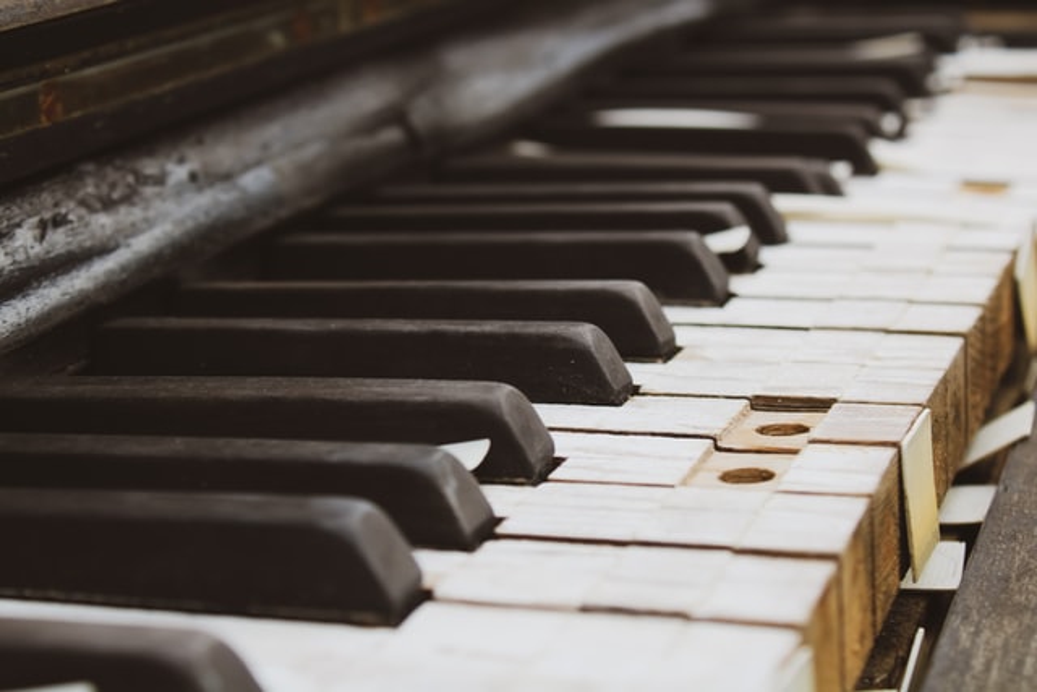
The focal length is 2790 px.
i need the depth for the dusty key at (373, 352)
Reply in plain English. Along the camera's viewing axis, the dusty key at (373, 352) is 44.3 centimeters out.
